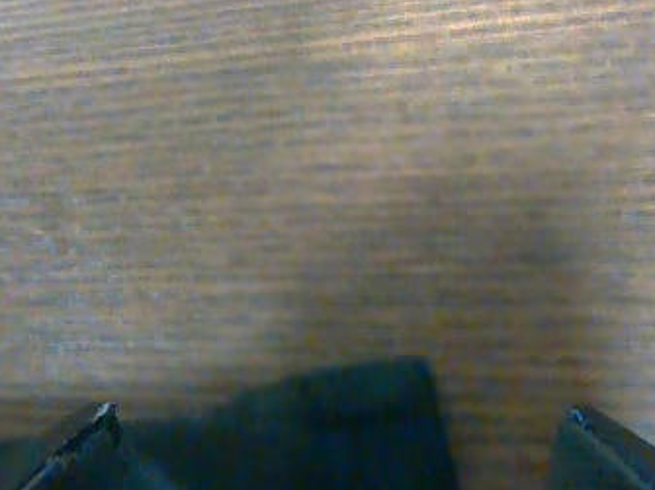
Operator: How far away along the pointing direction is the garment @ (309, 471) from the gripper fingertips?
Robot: 9 mm.
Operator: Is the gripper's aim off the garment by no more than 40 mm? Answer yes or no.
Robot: Yes
